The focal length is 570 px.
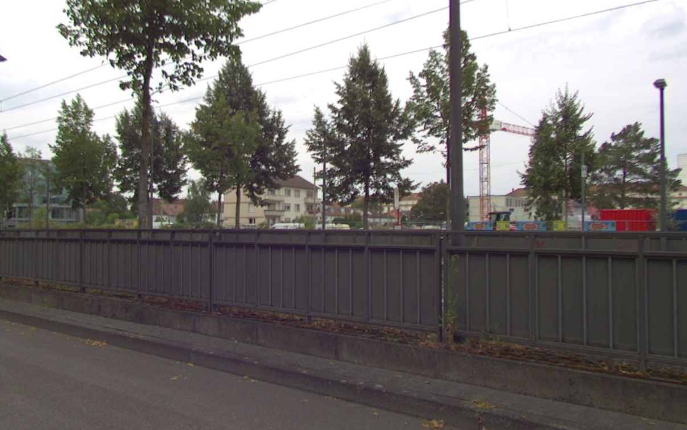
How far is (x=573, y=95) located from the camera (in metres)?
27.5

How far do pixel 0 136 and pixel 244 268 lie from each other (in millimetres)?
35469

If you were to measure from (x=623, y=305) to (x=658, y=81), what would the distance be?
12.7 metres

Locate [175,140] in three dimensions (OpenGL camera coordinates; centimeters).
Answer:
(-1325, 578, -4340)

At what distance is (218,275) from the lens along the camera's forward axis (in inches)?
256

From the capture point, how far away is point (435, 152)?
57.8ft

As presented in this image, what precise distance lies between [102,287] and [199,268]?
6.62 feet

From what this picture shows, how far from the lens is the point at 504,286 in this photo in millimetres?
4746

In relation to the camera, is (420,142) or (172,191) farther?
(172,191)

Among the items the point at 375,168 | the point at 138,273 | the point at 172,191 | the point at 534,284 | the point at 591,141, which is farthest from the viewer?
the point at 172,191

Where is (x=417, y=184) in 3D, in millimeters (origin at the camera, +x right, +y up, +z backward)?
(4001, 1651, -32559)

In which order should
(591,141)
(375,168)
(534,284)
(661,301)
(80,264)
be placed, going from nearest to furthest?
1. (661,301)
2. (534,284)
3. (80,264)
4. (591,141)
5. (375,168)

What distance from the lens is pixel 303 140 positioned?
110 feet

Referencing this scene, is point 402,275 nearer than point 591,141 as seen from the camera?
Yes

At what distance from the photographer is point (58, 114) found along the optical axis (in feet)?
91.0

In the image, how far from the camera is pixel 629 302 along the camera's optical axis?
432 cm

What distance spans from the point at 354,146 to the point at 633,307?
27520mm

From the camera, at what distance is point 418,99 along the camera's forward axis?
1706 centimetres

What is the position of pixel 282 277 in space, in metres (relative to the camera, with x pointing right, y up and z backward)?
(-0.64, -0.64, -5.96)

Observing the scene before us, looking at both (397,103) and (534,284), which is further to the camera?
(397,103)

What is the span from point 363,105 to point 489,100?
13.8m

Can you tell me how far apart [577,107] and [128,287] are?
970 inches

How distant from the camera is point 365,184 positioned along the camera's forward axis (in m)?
32.1
